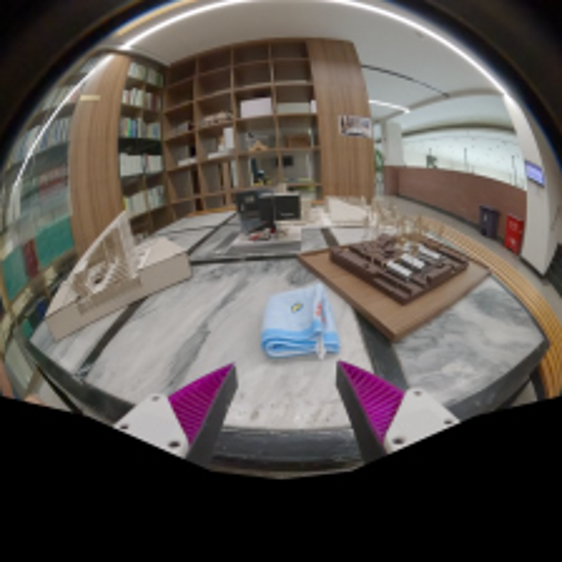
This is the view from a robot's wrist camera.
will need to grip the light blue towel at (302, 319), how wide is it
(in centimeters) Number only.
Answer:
11.6
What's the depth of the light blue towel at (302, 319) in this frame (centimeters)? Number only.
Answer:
37.1
